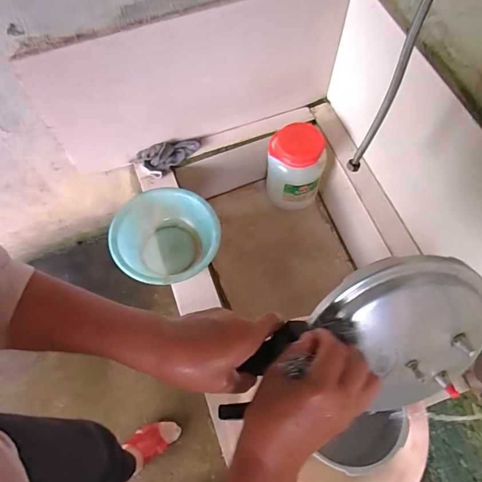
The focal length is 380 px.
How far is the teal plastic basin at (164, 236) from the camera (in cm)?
94.2
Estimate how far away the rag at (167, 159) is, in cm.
110.9
